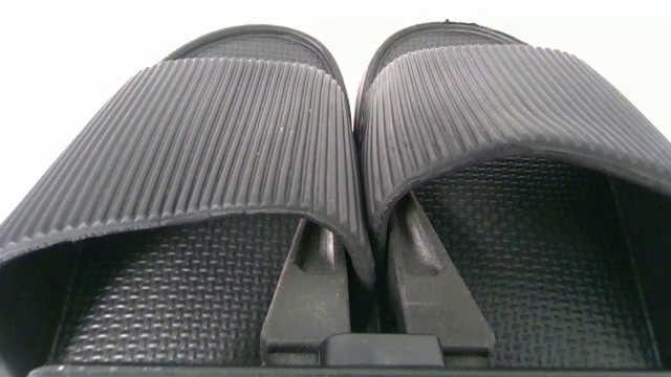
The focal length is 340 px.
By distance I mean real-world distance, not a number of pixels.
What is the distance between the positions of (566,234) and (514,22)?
0.722 feet

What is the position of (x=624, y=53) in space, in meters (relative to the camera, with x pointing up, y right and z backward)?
(0.095, 0.204, -0.241)

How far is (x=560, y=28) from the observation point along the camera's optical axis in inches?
9.97

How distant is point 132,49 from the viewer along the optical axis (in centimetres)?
26.1

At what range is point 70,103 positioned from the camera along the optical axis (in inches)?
9.54

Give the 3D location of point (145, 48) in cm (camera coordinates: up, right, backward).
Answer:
(10.7, -14.5, -26.2)

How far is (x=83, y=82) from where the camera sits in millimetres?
249

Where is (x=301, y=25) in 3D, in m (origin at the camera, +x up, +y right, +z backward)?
(0.125, -0.026, -0.265)

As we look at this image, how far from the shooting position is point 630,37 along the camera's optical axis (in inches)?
9.72

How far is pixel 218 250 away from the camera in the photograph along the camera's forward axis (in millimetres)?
100

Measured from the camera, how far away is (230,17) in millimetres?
274

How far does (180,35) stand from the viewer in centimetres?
26.6

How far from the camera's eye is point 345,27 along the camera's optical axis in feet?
0.86
